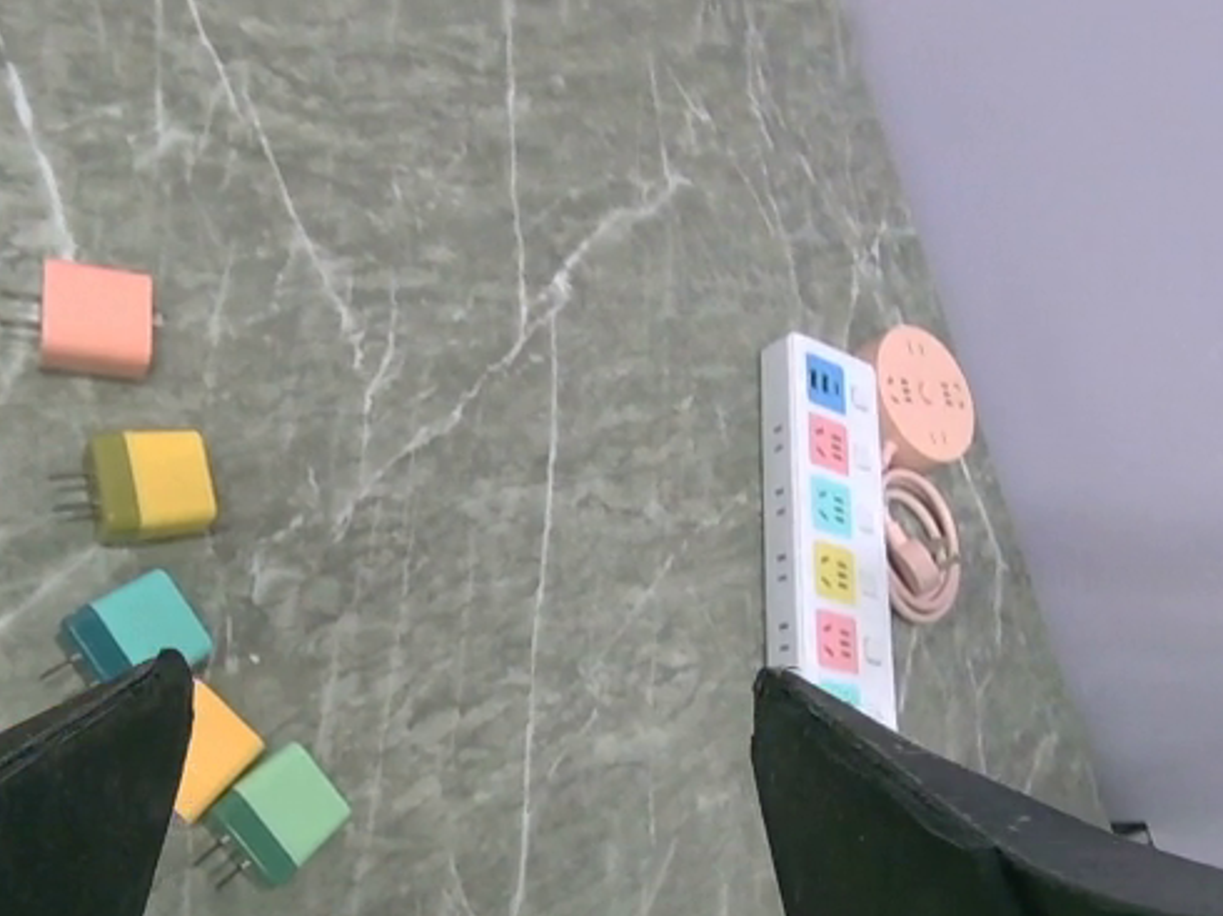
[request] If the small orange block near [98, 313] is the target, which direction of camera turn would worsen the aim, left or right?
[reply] right
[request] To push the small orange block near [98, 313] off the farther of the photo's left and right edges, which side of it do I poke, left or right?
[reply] left
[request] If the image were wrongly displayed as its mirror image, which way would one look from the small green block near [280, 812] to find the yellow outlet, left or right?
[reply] left
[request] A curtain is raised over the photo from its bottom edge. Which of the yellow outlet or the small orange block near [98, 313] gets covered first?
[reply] the yellow outlet
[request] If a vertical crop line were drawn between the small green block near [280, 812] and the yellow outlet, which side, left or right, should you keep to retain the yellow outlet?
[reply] right
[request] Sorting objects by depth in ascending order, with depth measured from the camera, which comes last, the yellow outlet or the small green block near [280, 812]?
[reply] the yellow outlet
